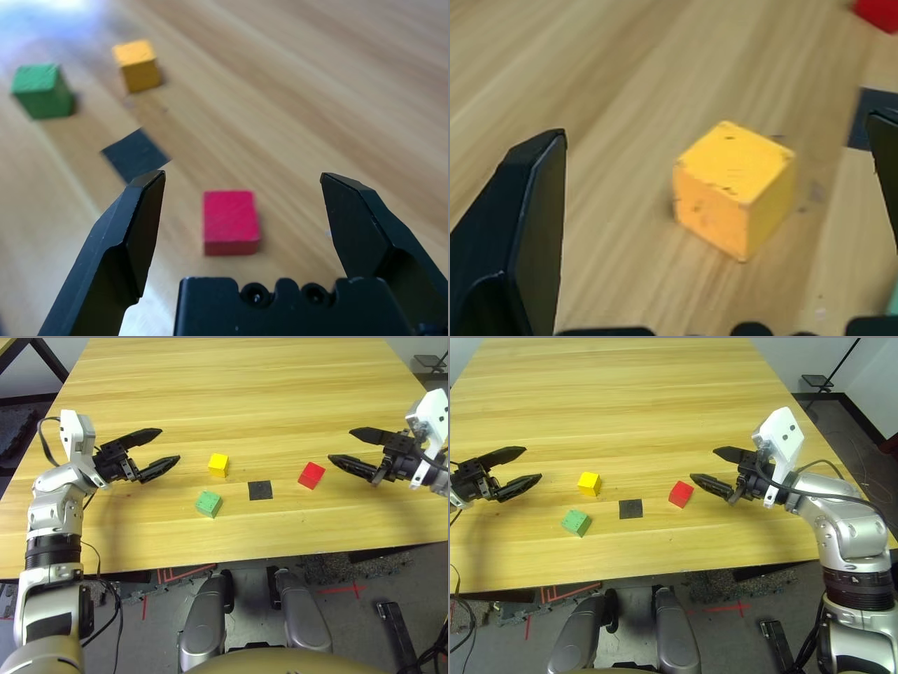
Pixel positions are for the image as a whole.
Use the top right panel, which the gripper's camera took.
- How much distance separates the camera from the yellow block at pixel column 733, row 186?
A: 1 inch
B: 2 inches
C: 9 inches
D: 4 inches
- C
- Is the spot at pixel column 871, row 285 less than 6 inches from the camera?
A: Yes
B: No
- B
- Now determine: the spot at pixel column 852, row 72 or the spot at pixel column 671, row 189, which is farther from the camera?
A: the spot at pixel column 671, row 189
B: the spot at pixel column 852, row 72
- B
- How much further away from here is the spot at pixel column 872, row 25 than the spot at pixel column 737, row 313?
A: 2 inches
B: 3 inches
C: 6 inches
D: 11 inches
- C
